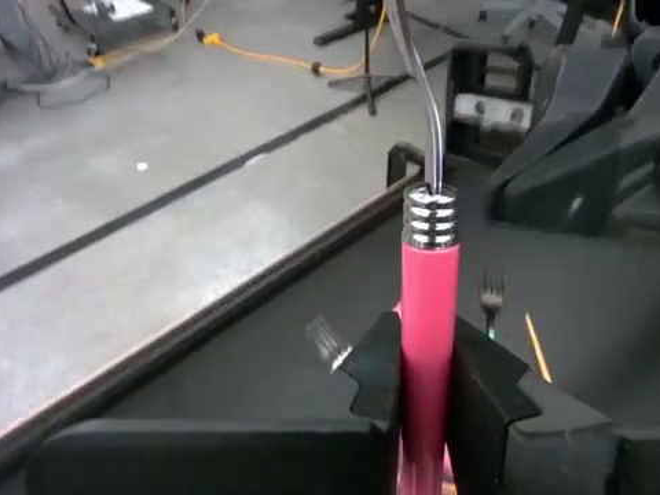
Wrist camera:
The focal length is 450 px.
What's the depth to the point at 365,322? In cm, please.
That's 47.3cm.
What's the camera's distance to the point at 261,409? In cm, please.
I'd estimate 41.9cm.
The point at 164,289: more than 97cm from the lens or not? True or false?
True
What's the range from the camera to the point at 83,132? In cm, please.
I'd estimate 221.8cm.
